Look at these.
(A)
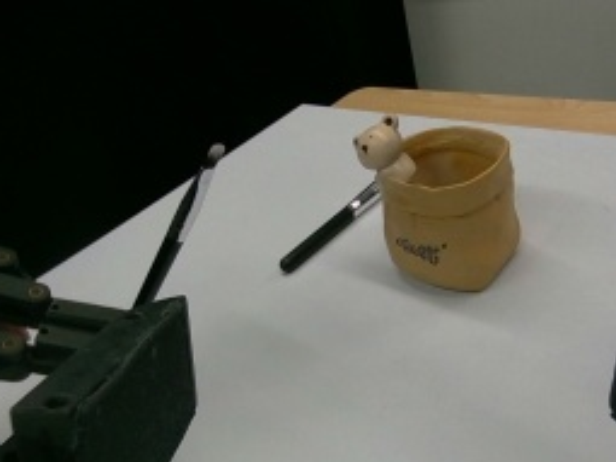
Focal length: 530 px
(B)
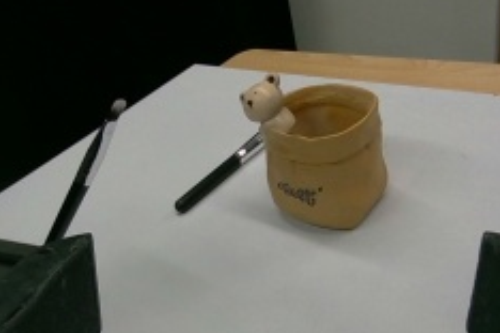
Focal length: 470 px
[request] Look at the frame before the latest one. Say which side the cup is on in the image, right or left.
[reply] Right.
